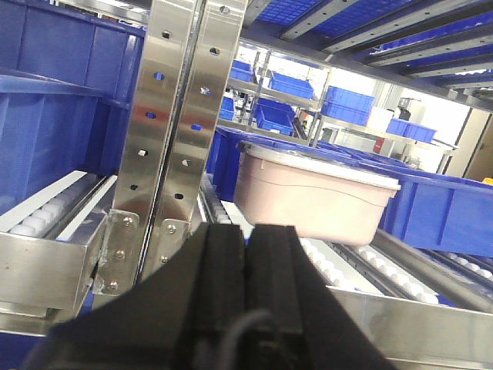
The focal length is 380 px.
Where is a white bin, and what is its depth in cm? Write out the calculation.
Pixel: (334, 202)
Opposite edges: (238, 178), (380, 214)
Size in the image = √((380 - 238)² + (214 - 178)²) = 146 px
True size ≈ 28.4 cm
Distance = focal length · true size / size in the image = 380 · 28.4 / 146 = 73.9 cm
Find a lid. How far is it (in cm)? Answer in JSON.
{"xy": [302, 159], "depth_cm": 63.1}
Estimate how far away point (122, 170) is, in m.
0.47
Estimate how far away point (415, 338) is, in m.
0.49
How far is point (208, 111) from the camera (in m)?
0.48
